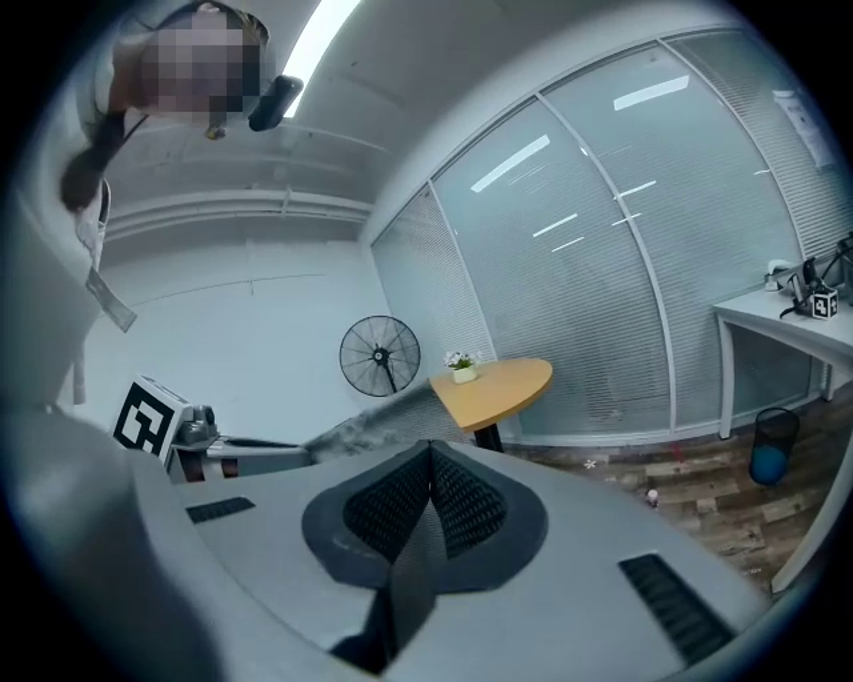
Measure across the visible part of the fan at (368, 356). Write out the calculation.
Real size ≈ 77.2 cm
Edge pixels: (340, 356), (420, 356)
Size in the image = 420 − 340 = 80 px
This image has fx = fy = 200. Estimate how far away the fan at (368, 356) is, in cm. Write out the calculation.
Distance from the camera = focal length × real size / size in the image = 200 × 77.2 / 80 = 193.0 cm
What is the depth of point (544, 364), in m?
0.89
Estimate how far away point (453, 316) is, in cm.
167.1
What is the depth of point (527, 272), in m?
1.19
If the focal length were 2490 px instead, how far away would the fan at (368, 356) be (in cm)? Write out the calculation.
Distance from the camera = focal length × real size / size in the image = 2490 × 77.2 / 80 = 2402.8 cm
